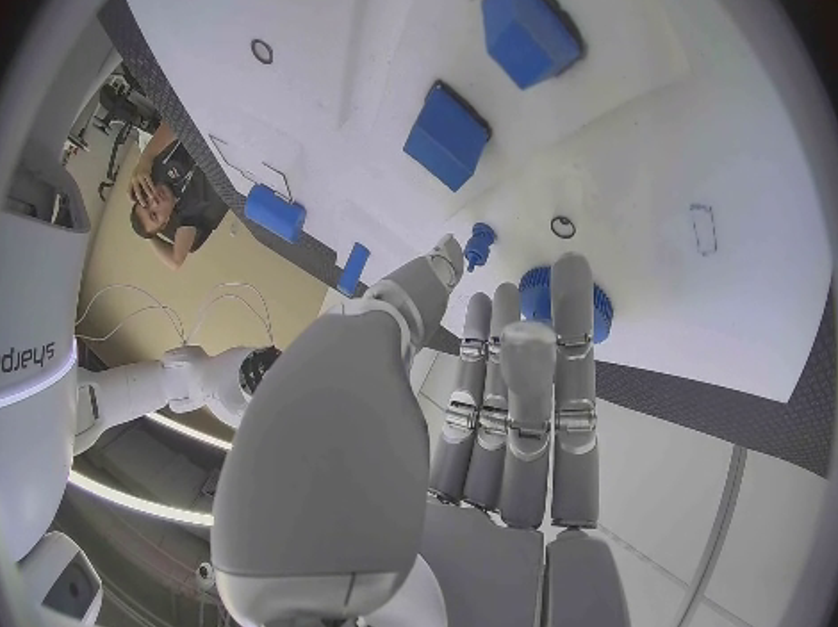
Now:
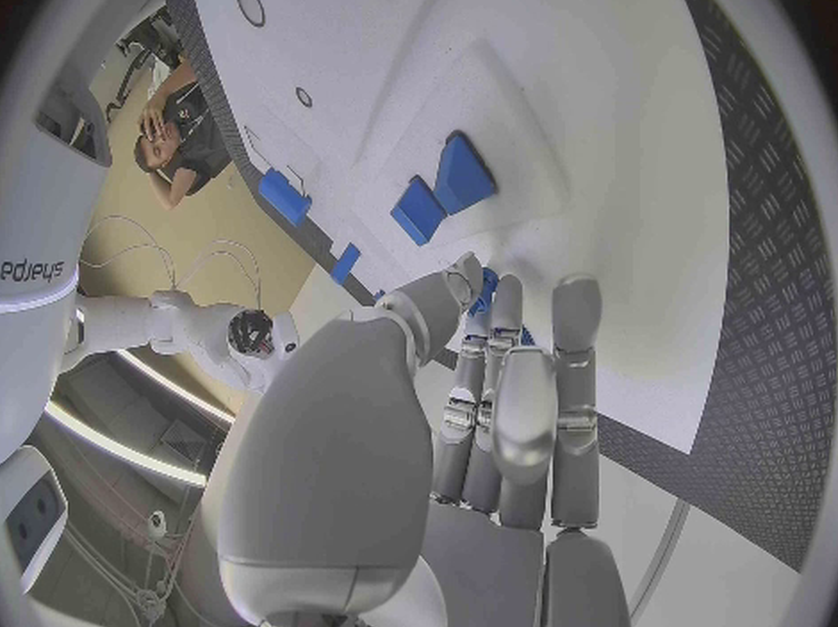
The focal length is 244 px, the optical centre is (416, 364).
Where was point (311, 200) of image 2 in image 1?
[303, 209]
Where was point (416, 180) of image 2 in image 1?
[436, 90]
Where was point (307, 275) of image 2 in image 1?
[321, 302]
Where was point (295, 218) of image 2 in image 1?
[289, 233]
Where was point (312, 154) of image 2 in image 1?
[290, 139]
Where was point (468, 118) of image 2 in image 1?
out of view
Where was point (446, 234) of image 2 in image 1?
[488, 172]
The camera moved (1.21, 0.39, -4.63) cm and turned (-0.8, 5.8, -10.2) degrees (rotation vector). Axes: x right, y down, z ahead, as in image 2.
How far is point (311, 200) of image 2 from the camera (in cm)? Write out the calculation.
Match in image 1: (303, 209)
Lens distortion: too large to triangulate
Depth ≈ 24.1 cm
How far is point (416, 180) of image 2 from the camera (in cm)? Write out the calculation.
Match in image 1: (436, 90)
Lens distortion: too large to triangulate
Depth ≈ 10.1 cm
